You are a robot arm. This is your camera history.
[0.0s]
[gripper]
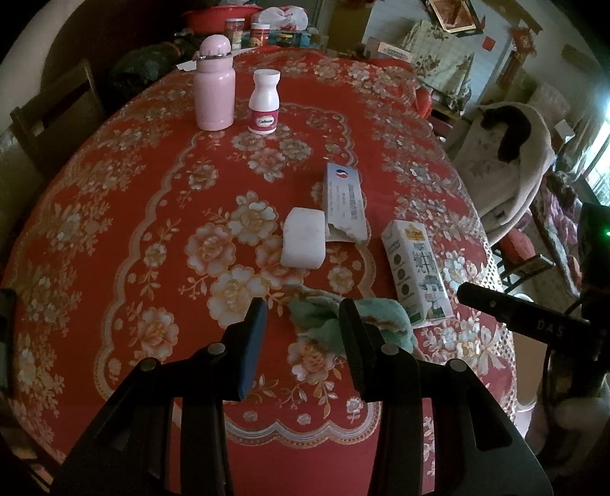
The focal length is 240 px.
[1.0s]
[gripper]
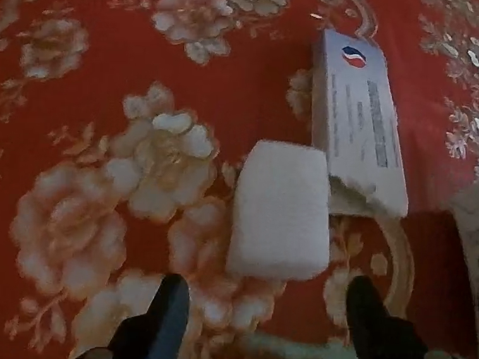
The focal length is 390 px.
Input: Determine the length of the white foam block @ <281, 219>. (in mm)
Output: approximately 62 millimeters
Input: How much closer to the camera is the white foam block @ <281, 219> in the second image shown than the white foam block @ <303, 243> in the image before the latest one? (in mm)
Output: 59 millimeters
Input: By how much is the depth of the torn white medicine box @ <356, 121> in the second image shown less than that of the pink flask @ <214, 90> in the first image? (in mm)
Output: 71 millimeters
